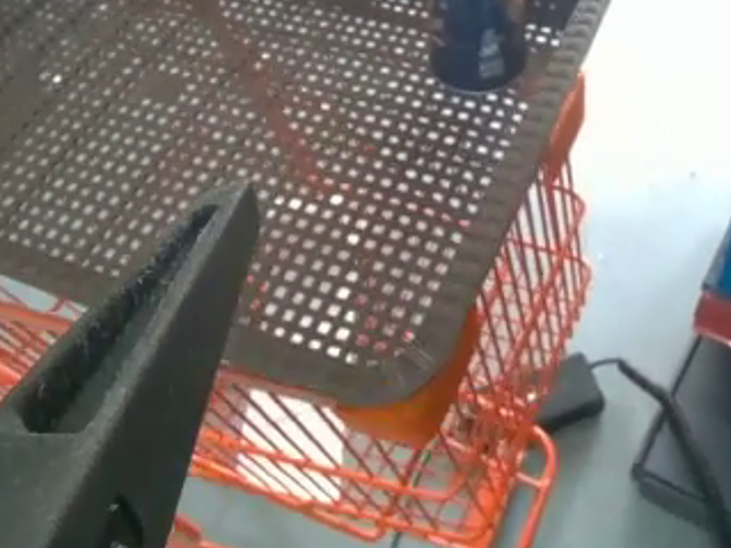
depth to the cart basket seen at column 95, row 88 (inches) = 21.2
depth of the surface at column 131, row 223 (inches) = 18.1
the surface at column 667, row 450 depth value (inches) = 39.4
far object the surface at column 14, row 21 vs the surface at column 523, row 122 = surface at column 14, row 21
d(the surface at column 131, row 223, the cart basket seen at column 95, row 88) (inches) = 5.2
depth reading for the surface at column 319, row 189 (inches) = 17.6
